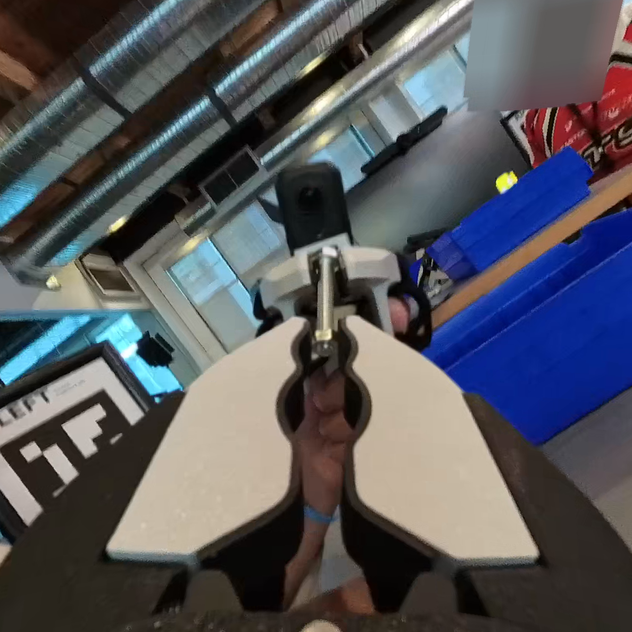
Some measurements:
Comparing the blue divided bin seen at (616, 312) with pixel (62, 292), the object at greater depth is pixel (62, 292).
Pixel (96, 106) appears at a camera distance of 2.74m.
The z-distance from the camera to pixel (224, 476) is 0.07m.
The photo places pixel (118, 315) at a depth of 4.87m.
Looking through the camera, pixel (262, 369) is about 0.10m away.
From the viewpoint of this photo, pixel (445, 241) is 0.89m away.
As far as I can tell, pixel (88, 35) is 3.04m from the camera.
